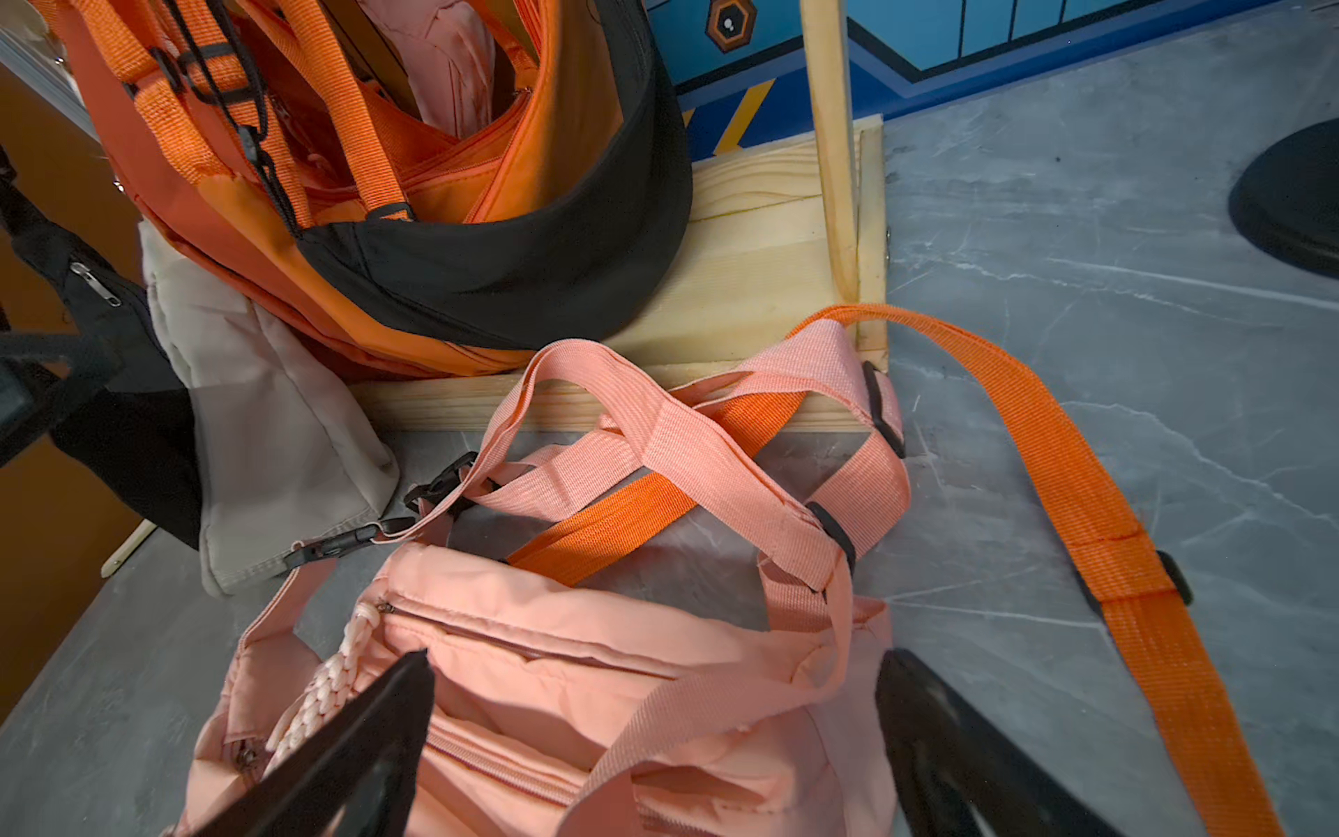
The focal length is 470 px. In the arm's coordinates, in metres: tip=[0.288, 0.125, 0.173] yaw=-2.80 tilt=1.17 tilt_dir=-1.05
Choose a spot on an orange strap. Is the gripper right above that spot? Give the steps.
Orange strap: at (1087, 465)
Where the gripper would land: (762, 734)
Error right in the image ≈ 0.143 m
Error up in the image ≈ 0.090 m
Image right, in the arm's axes = (cos(yaw), sin(yaw)) = (cos(-2.80), sin(-2.80)) = (-0.942, -0.335)
Image up, in the arm's axes = (-sin(yaw), cos(yaw)) = (0.335, -0.942)
Move = error right * image right + error up * image up = 0.143 * (-0.942, -0.335) + 0.090 * (0.335, -0.942) = (-0.105, -0.133) m
Target = tip + move = (0.288, 0.125) + (-0.105, -0.133) = (0.183, -0.008) m
Distance to move = sqrt((-0.105)^2 + (-0.133)^2) = 0.169 m
Lined up (within 0.02 m)? 0.169 >= 0.02, so no
